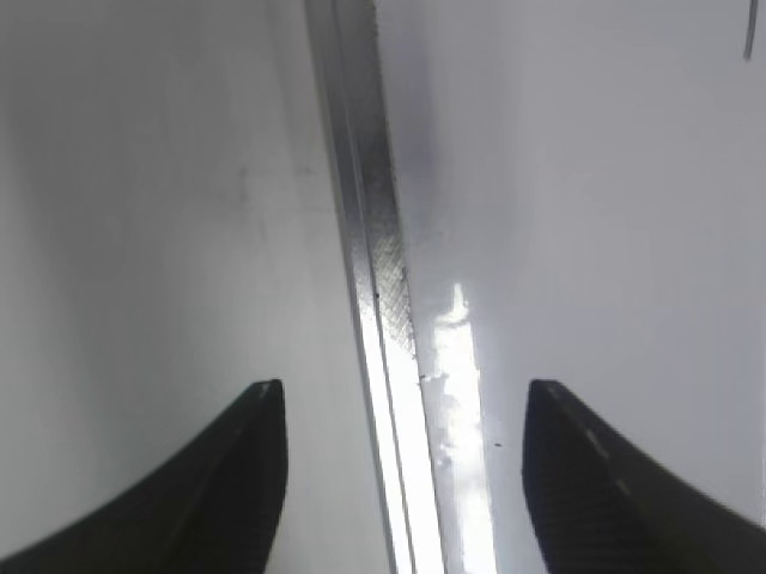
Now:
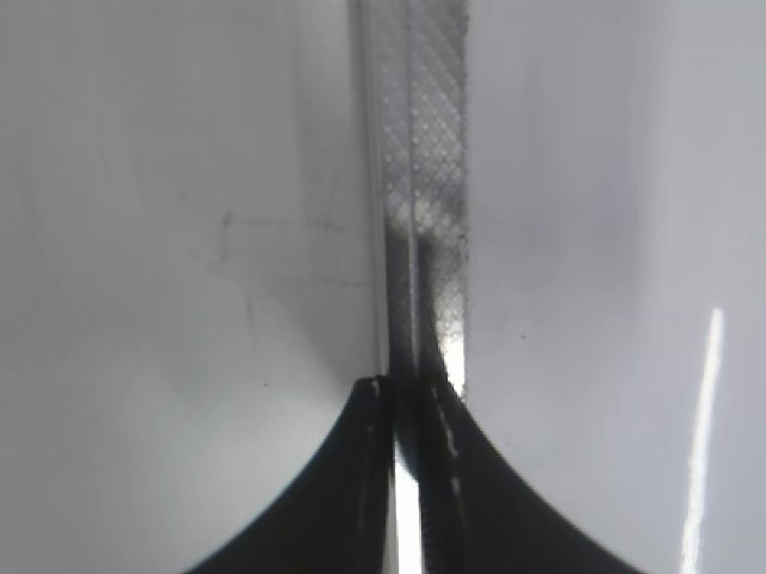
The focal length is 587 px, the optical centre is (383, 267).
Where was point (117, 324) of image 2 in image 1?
[178, 242]
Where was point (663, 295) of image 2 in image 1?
[534, 204]
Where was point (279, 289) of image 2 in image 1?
[278, 214]
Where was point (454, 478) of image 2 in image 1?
on the gripper
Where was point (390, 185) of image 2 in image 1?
[340, 142]
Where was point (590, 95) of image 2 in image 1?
[464, 72]
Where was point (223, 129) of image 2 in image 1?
[236, 112]
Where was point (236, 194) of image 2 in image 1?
[247, 152]
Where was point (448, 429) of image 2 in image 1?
on the gripper
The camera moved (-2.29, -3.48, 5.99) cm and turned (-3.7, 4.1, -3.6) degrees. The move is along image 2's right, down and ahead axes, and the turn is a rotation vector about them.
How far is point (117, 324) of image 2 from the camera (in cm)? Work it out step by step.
Same point in image 1: (178, 242)
Lens distortion: small
Without the rotation = (178, 242) rotated by (3.7, -4.1, 3.6) degrees = (132, 188)
Disparity in y = 188 - 324 = -136 px
Pixels from centre = 188 - 267 = -79 px
Depth = (focal length · move down - pixels from centre · move ahead) / disparity = (587 · (-3.48) - (-79) · 5.99) / (-136) = (-2042.76 - (-473.21)) / (-136) = -1569.55 / (-136) = 11.5 cm
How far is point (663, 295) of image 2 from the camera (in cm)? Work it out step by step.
Same point in image 1: (534, 204)
Lens distortion: small
Without the rotation = (534, 204) rotated by (3.7, -4.1, 3.6) degrees = (496, 175)
Disparity in x = 496 - 663 = -167 px
Pixels from centre = 496 - 383 = 113 px
Depth = (focal length · move right - pixels from centre · move ahead) / disparity = (587 · (-2.29) - 113 · 5.99) / (-167) = (-1344.23 - 676.87) / (-167) = -2021.1 / (-167) = 12.1 cm
